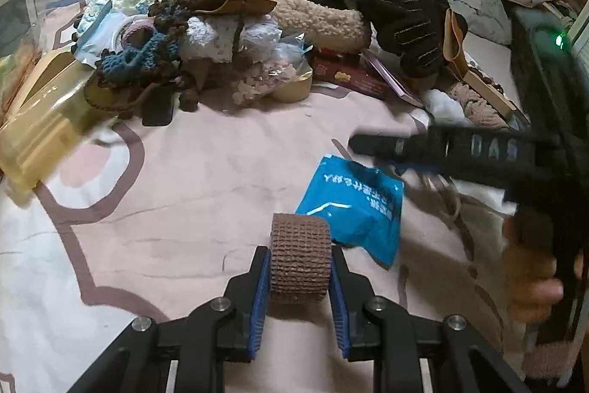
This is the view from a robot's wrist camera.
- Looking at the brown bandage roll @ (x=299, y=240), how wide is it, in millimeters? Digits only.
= 25
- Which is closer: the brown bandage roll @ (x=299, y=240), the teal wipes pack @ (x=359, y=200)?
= brown bandage roll
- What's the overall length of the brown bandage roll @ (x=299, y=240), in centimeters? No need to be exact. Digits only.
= 4
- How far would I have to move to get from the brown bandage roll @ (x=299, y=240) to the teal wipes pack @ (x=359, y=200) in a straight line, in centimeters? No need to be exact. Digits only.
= 6
